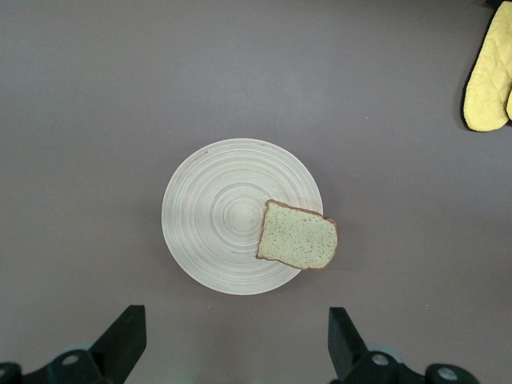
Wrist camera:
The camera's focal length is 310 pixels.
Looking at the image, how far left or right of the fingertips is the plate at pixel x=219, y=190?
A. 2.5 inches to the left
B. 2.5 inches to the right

A. 2.5 inches to the left

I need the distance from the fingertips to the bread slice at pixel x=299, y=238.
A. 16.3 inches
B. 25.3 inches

A. 16.3 inches

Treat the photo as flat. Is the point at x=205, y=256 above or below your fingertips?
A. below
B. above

B. above

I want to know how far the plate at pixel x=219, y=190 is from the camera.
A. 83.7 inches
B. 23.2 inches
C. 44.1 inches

B. 23.2 inches

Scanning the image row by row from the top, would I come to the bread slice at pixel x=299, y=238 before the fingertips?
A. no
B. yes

B. yes

